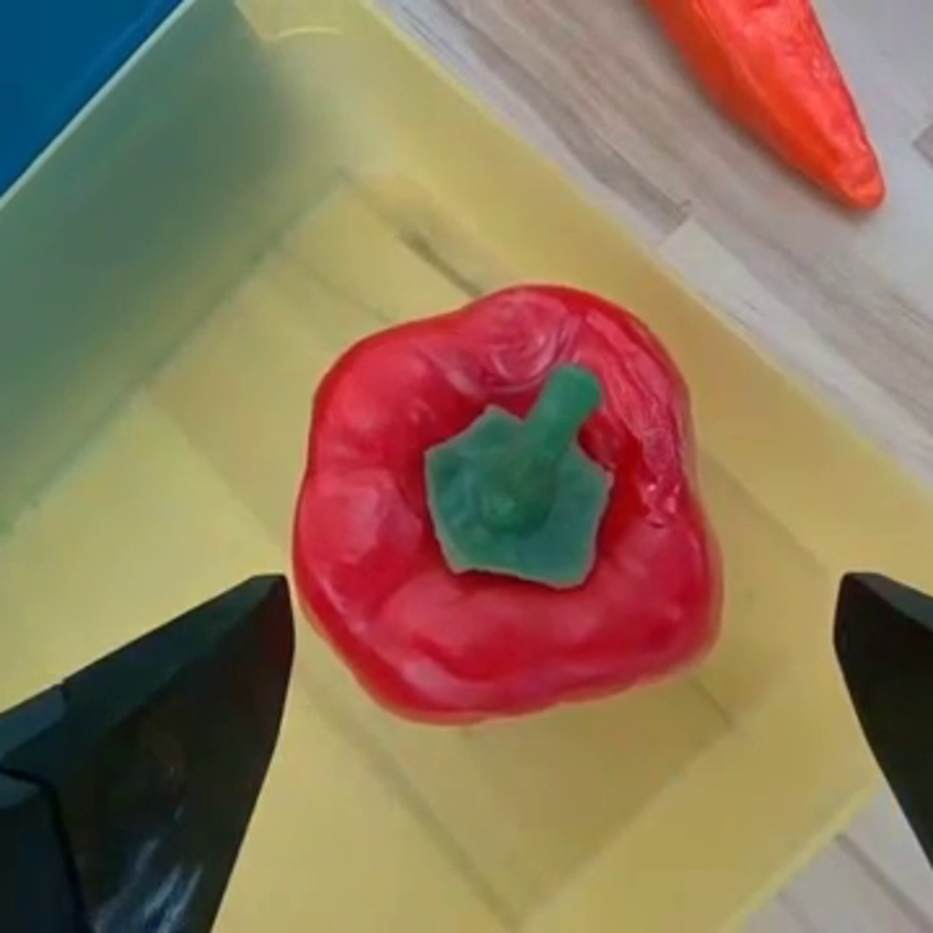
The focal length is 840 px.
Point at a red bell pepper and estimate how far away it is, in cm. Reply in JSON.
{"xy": [511, 506], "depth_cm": 12.4}
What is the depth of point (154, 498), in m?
0.223
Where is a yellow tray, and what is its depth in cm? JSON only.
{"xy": [63, 623], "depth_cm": 22.3}
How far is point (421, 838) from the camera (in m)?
0.201
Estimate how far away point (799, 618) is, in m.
0.192
